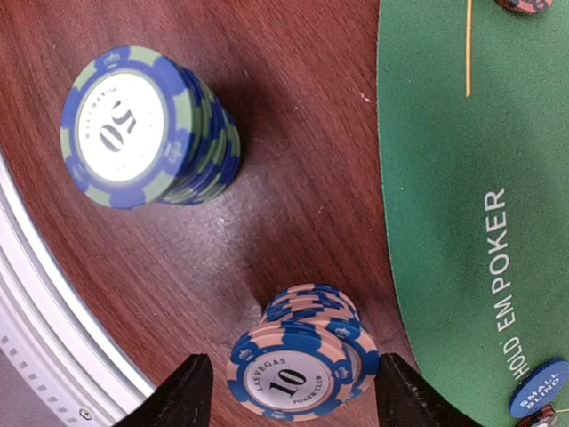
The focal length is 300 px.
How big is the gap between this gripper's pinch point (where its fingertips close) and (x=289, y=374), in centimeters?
1.4

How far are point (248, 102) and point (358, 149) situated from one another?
42 mm

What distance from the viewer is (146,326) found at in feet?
0.41

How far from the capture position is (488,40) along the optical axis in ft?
0.28

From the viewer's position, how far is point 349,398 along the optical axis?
87 mm

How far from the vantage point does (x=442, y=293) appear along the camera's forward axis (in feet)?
0.36

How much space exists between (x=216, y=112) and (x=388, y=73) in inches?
2.38

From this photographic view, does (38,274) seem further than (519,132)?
Yes

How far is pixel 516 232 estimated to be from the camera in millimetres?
103

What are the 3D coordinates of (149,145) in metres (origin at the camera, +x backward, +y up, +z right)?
(-0.061, 0.015, -0.031)

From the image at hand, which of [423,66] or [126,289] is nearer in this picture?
[423,66]

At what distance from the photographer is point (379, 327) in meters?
0.12

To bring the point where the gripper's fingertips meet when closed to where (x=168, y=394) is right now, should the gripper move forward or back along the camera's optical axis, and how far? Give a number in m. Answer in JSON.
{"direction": "back", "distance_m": 0.027}

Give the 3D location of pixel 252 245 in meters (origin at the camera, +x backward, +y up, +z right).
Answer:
(-0.112, -0.013, -0.013)

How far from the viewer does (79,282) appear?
12.2 cm

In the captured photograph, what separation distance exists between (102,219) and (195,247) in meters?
0.04

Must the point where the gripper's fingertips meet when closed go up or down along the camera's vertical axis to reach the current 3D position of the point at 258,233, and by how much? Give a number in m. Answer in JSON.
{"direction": "up", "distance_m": 0.046}

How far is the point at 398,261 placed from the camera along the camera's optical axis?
4.27 inches

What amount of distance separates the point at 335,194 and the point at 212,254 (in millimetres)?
52

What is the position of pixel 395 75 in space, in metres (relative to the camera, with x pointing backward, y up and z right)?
(-0.094, 0.048, 0.037)

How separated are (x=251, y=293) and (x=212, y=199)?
4.0 cm

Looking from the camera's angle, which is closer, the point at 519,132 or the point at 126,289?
the point at 519,132

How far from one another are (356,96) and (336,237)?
5.1 cm

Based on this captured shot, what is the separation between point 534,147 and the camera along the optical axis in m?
0.10

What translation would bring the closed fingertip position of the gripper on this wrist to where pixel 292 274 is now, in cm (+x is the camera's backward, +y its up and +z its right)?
(-2.2, 3.0, 0.0)
